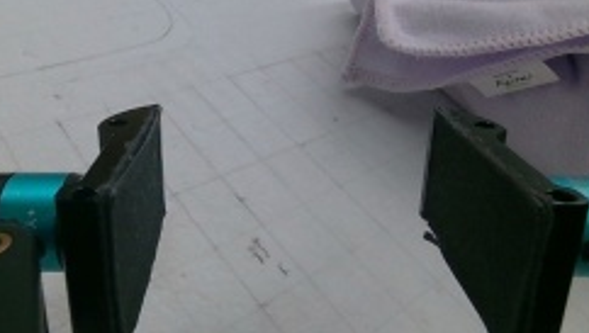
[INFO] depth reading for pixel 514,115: 249 millimeters.
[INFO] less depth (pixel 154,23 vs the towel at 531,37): The towel at 531,37.
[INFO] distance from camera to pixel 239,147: 203 millimeters.
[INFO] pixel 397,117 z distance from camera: 249 millimeters.
